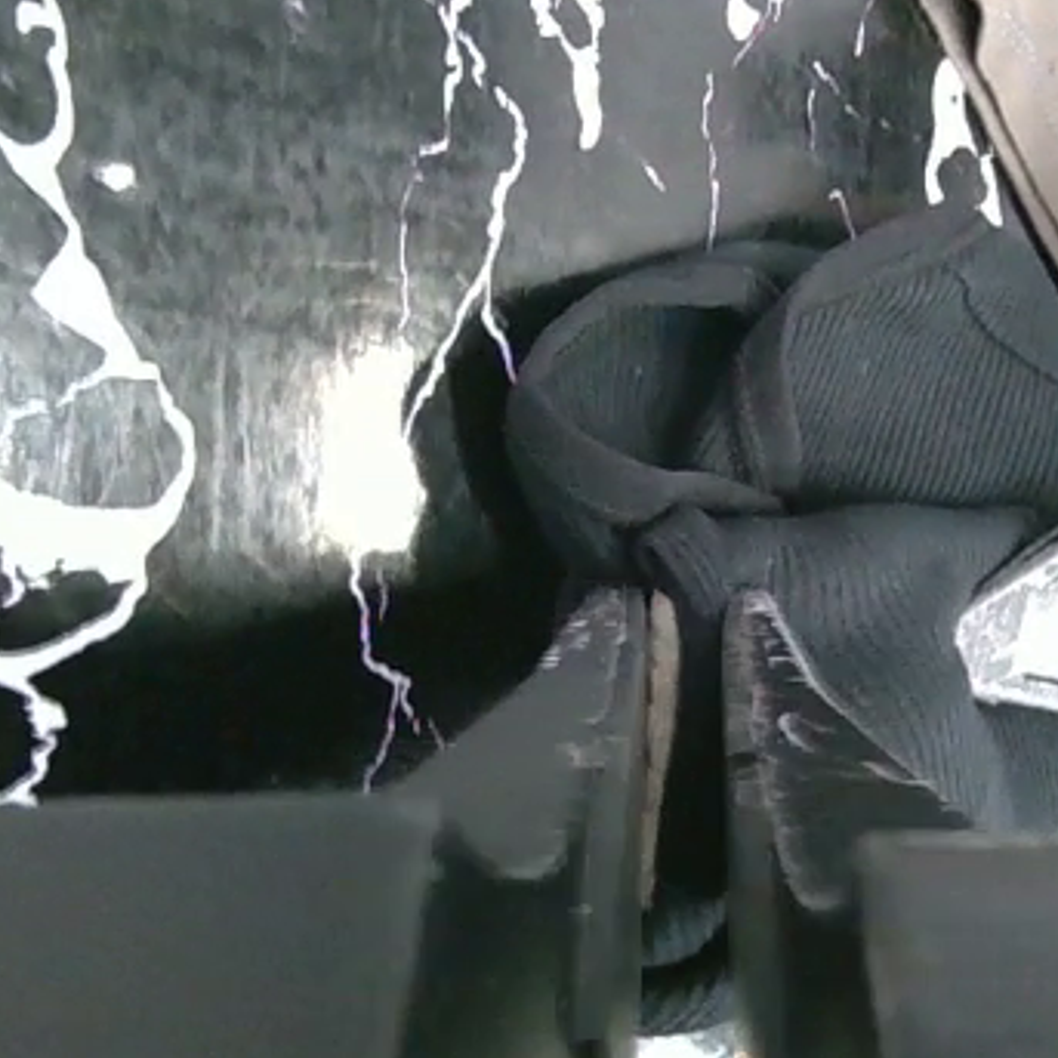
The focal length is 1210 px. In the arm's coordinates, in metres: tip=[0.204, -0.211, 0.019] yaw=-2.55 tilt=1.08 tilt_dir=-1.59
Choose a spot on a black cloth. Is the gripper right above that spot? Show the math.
Black cloth: at (837, 430)
Going straight down, the gripper lands at: (612, 611)
Error right in the picture ≈ 0.028 m
Error up in the picture ≈ 0.024 m
Picture right, in the arm's axes = (cos(yaw), sin(yaw)) = (cos(-2.55), sin(-2.55)) = (-0.830, -0.558)
Picture up, in the arm's axes = (-sin(yaw), cos(yaw)) = (0.558, -0.830)
Move = error right · picture right + error up · picture up = 0.028 · (-0.830, -0.558) + 0.024 · (0.558, -0.830) = (-0.010, -0.036) m
Target = tip + move = (0.204, -0.211) + (-0.010, -0.036) = (0.194, -0.247) m
Length of the move = √((-0.010)² + (-0.036)²) = 0.037 m
Lined up (within 0.02 m)? 0.037 ≥ 0.02, so no
